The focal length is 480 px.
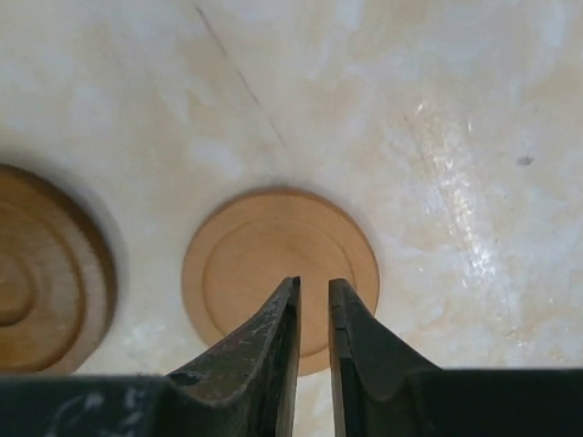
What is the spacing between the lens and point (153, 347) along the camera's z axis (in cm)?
23.5

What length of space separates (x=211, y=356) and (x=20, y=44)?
181 millimetres

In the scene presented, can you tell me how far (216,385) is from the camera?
7.0 cm

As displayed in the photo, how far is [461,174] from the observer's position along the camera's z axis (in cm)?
20.4

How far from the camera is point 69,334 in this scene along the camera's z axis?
227 mm

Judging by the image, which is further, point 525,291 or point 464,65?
point 525,291

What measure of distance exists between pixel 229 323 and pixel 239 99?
103 mm

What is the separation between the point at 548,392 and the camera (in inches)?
1.26

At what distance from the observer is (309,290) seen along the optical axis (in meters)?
0.22

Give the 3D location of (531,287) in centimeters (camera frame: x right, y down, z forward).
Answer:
(11.2, 3.2, 21.4)

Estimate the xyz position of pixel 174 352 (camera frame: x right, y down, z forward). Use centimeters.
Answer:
(-5.6, 6.5, 23.4)

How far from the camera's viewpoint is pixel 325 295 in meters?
0.22

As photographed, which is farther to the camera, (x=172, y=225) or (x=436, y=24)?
(x=172, y=225)

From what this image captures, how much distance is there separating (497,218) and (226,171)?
4.79 inches

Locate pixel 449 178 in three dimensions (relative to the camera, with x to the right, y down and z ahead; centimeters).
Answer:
(6.9, -1.8, 20.4)

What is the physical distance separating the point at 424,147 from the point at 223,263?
10.4 cm

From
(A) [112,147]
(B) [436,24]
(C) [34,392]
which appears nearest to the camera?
(C) [34,392]

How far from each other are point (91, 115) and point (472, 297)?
7.41 inches

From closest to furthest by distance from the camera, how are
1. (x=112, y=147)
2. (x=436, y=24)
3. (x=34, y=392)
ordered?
(x=34, y=392) → (x=436, y=24) → (x=112, y=147)

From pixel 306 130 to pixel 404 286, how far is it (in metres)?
0.08

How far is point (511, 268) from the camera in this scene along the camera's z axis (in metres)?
0.21

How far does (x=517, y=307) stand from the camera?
0.22 meters

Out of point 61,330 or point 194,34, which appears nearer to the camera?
point 194,34
